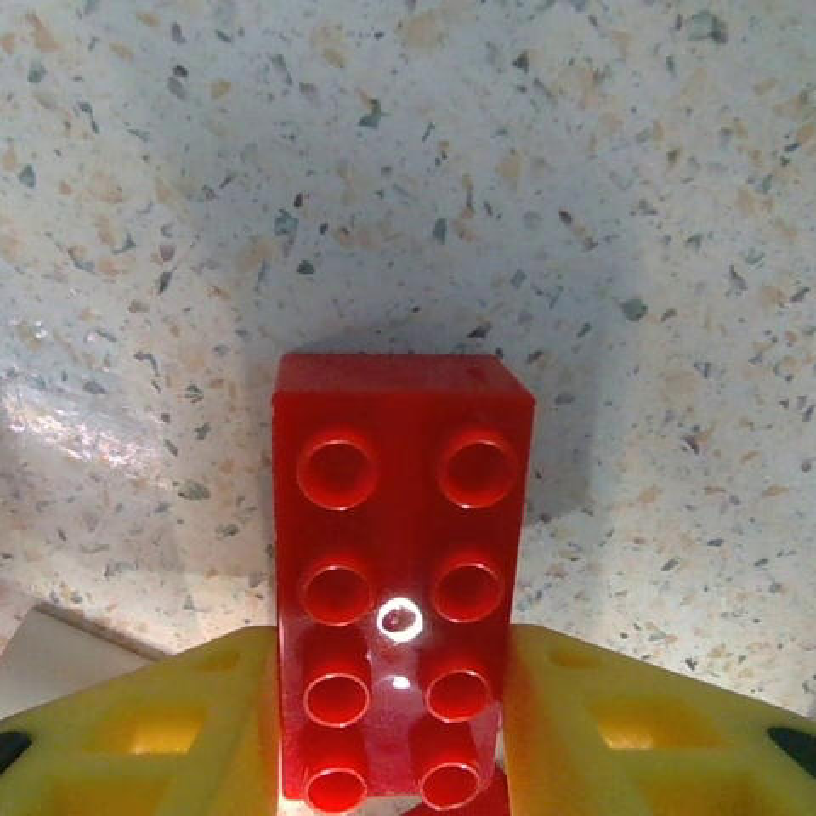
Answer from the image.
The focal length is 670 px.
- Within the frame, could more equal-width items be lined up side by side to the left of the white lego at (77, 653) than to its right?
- no
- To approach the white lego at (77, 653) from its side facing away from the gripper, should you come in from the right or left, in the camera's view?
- left
